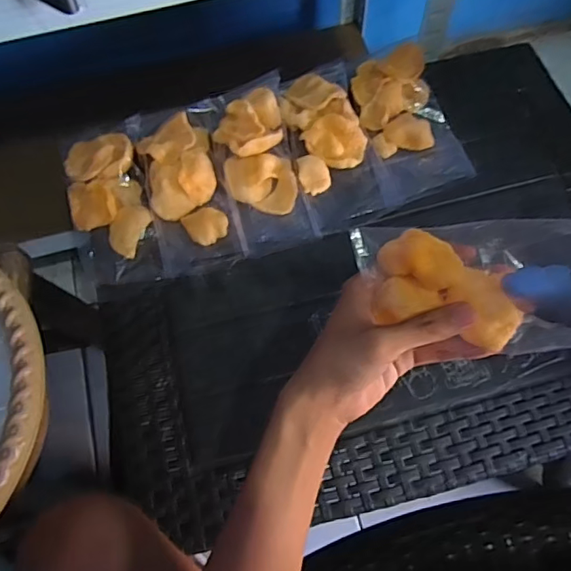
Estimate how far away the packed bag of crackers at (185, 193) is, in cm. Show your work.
Opposite edges: (162, 112), (205, 271)
True span ≈ 17.1 cm
Span in pixels = √((205 - 162)² + (271 - 112)²) = 165 px
Focal length ≈ 530 px
Distance = focal length × true span / span in pixels = 530 × 17.1 / 165 = 54.9 cm
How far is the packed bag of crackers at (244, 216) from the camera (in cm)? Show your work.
Opposite edges: (239, 87), (275, 251)
True span ≈ 17.6 cm
Span in pixels = √((275 - 239)² + (251 - 87)²) = 168 px
Distance = focal length × true span / span in pixels = 530 × 17.6 / 168 = 55.5 cm
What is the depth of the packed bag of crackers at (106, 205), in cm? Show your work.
Opposite edges: (91, 139), (129, 281)
True span ≈ 15.2 cm
Span in pixels = √((129 - 91)² + (281 - 139)²) = 147 px
Distance = focal length × true span / span in pixels = 530 × 15.2 / 147 = 54.8 cm
